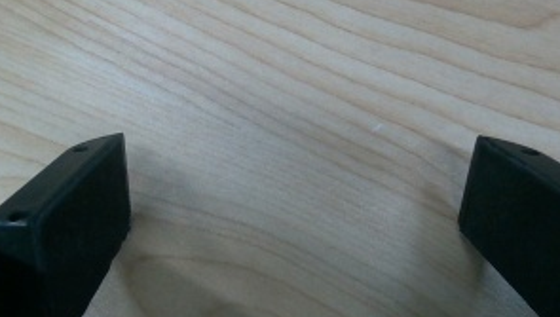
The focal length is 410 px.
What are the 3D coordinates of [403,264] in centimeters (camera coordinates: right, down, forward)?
(2.9, 2.5, 10.1)

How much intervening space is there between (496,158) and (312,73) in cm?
5.7

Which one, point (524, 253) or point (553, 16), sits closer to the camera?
point (524, 253)

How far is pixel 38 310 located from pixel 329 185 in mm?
69

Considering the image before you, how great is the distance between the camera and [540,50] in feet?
0.426

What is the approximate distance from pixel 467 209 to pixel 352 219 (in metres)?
0.027

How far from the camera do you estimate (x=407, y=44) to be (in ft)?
0.420

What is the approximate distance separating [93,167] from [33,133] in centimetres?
5.0

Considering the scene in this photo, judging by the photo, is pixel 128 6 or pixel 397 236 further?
pixel 128 6

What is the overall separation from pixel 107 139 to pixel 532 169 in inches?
3.19

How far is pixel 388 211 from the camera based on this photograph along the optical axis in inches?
4.16

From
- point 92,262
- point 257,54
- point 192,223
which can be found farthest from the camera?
point 257,54

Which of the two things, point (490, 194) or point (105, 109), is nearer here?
point (490, 194)

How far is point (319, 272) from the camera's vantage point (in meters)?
0.099

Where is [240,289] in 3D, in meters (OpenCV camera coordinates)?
(-0.009, 0.030, 0.096)

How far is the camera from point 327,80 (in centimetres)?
12.1

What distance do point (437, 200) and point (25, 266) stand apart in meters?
0.091

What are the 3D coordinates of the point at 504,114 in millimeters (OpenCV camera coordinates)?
(63, -12, 119)

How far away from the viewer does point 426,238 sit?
0.339ft

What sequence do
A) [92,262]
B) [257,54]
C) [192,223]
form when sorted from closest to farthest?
[92,262]
[192,223]
[257,54]

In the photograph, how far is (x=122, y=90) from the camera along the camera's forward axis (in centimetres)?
11.6

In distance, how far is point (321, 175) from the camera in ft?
0.356

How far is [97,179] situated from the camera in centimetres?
7.5
